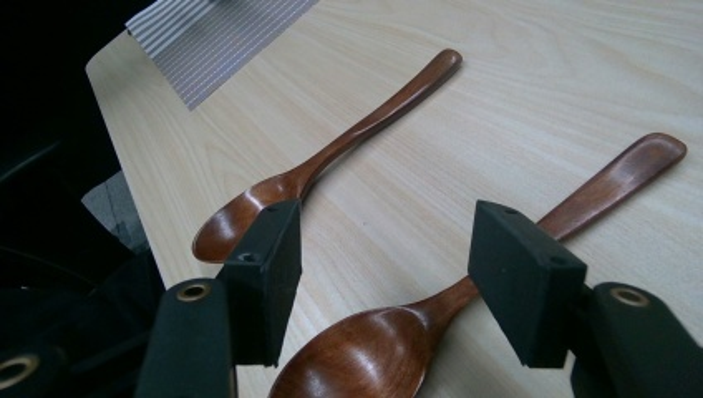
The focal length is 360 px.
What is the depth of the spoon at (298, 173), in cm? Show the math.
Physical span ≈ 18.4 cm
Opposite edges: (194, 256), (453, 51)
Apparent span = √((453 - 194)² + (256 - 51)²) = 330 px
Distance from the camera = focal length · physical span / apparent span = 360 · 18.4 / 330 = 20.1 cm
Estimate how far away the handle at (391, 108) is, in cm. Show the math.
Physical span ≈ 11.5 cm
Opposite edges: (301, 180), (459, 54)
Apparent span = √((459 - 301)² + (180 - 54)²) = 202 px
Distance from the camera = focal length · physical span / apparent span = 360 · 11.5 / 202 = 20.5 cm
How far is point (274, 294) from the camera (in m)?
0.07
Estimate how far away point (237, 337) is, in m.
0.07
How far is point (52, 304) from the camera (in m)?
0.34
